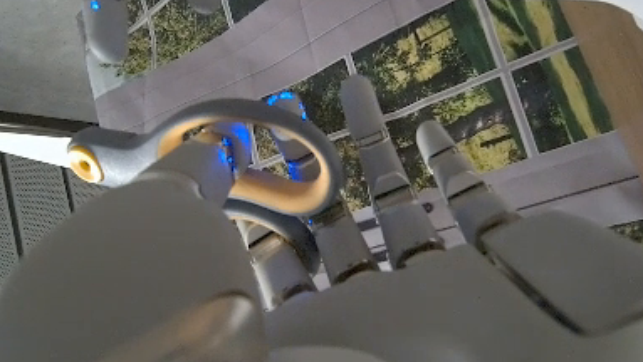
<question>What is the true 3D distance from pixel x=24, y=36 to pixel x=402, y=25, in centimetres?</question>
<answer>106.1</answer>
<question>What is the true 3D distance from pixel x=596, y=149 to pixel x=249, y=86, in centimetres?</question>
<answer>53.3</answer>
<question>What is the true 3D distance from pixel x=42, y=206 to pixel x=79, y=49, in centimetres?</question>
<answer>54.5</answer>
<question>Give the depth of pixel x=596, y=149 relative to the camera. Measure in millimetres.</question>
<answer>476</answer>
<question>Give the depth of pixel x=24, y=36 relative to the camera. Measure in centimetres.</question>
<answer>101.6</answer>
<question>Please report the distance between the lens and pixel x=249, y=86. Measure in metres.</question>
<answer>0.682</answer>
